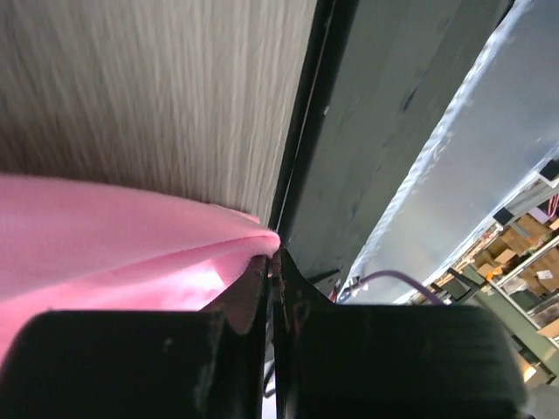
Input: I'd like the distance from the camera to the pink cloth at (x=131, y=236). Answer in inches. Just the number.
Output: 5.2
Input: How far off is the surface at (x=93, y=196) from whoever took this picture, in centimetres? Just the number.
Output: 12.0
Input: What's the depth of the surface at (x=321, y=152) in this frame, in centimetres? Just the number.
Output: 18.7
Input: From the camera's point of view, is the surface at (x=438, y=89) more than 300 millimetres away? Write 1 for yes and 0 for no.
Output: 0
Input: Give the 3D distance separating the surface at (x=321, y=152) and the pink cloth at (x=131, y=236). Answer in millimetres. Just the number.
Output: 106
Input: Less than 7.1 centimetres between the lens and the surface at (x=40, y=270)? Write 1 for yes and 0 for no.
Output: 0
